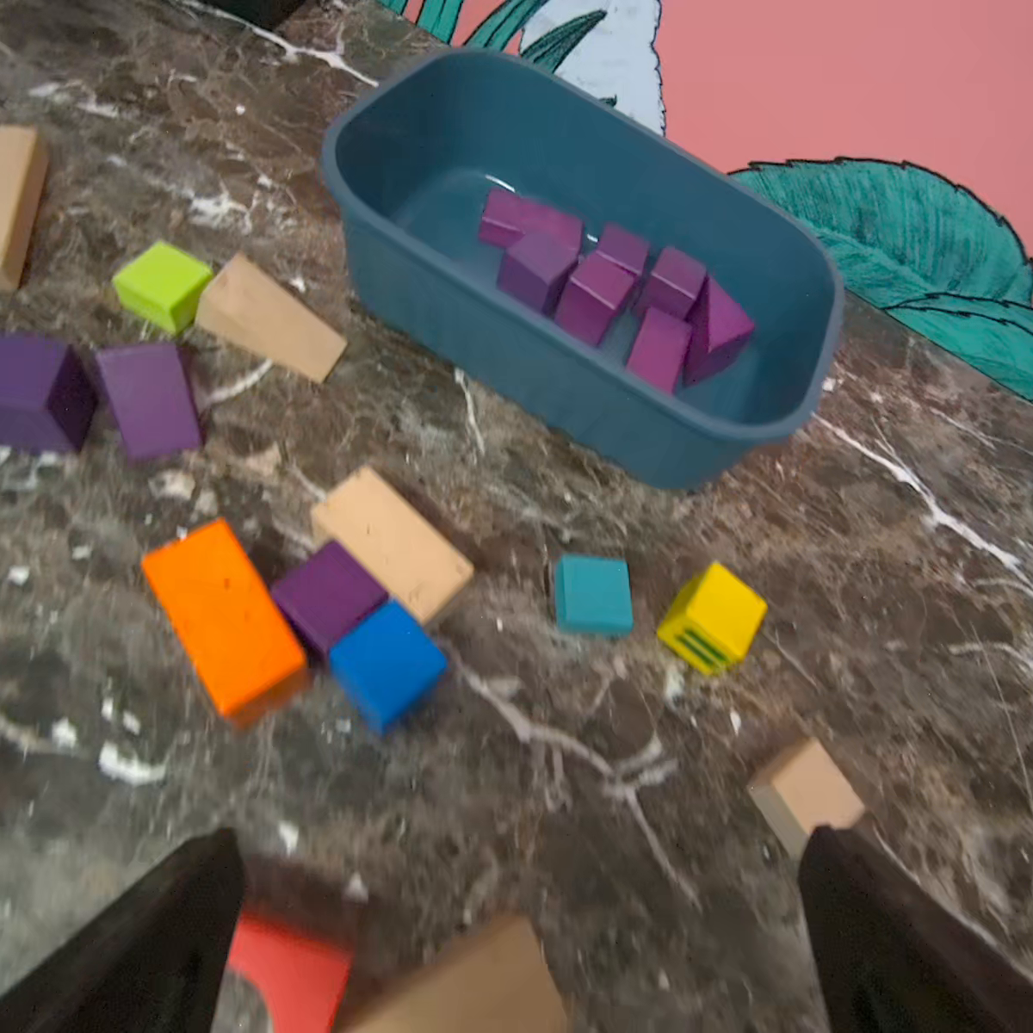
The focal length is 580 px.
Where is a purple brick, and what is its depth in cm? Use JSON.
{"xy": [23, 392], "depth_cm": 21.0}
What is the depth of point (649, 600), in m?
0.268
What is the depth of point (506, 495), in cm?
27.4
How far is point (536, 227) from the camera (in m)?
0.337
